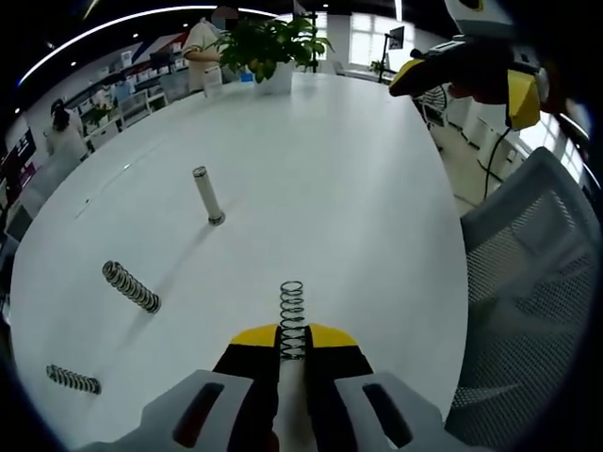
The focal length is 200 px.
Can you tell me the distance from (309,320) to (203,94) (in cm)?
114.3

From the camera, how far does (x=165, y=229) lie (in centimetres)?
17.7

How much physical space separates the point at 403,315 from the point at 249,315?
0.112 metres

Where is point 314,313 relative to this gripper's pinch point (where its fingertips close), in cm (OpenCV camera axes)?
(0.9, -0.5, 1.3)

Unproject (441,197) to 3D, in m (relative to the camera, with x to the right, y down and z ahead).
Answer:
(0.195, -0.050, 0.213)

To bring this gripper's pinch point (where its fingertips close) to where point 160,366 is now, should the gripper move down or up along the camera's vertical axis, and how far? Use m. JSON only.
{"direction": "down", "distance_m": 0.037}

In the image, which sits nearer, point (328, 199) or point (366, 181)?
point (328, 199)

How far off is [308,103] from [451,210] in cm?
46.9

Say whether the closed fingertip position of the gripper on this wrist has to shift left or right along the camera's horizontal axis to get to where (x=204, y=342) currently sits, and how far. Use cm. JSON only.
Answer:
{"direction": "left", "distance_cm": 6.6}

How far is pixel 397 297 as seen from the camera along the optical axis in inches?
5.25

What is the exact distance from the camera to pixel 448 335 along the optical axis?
10.8 centimetres

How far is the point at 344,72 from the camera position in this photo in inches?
91.97

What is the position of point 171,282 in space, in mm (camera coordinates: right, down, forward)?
(-105, 40, 140)

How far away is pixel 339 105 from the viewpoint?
0.464 m

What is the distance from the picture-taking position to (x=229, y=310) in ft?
0.423

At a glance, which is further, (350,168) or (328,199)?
(350,168)

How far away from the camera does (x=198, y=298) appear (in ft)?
0.438

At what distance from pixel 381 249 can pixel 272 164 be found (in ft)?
0.558

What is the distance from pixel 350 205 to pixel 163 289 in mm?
192

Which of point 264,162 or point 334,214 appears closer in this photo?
point 334,214

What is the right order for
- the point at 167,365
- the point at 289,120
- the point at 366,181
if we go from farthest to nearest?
the point at 289,120 → the point at 366,181 → the point at 167,365

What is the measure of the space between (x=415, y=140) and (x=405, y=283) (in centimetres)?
34.8

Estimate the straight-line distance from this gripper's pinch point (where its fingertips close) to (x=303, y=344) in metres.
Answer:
0.011

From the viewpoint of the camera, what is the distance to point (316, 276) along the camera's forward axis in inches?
5.79

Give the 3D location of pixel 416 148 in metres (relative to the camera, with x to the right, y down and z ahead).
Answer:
(0.232, -0.167, 0.306)

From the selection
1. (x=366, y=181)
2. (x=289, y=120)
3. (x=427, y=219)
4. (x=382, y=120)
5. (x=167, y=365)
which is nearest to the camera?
(x=167, y=365)

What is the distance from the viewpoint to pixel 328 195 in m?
0.206
